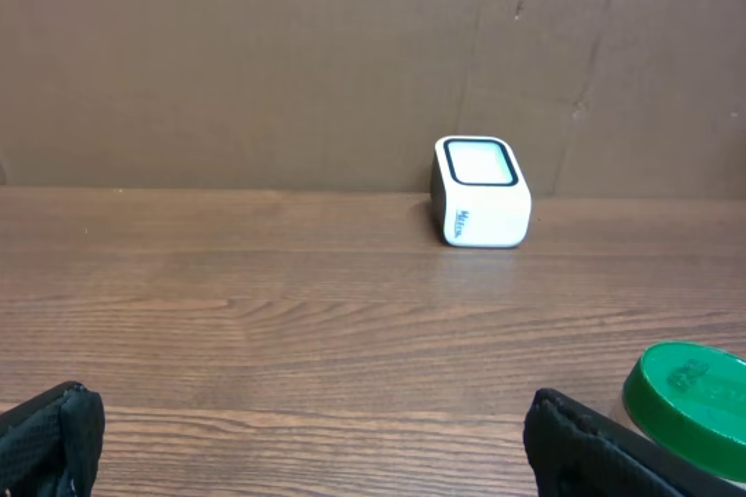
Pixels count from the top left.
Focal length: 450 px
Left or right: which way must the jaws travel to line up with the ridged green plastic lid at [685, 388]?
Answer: right
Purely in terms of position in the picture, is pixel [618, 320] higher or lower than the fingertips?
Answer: higher
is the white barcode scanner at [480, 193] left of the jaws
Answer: no
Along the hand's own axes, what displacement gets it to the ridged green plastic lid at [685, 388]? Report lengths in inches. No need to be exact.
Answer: right: 7 inches, down: 3 inches, forward: 4 inches
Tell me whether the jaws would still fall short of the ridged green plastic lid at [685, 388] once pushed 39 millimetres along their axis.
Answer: yes
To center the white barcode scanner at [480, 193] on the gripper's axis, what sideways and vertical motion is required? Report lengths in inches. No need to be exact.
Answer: right: 7 inches, down: 3 inches
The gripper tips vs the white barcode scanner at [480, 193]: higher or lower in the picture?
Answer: lower
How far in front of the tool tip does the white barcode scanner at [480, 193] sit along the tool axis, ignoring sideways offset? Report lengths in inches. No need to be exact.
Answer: 15 inches
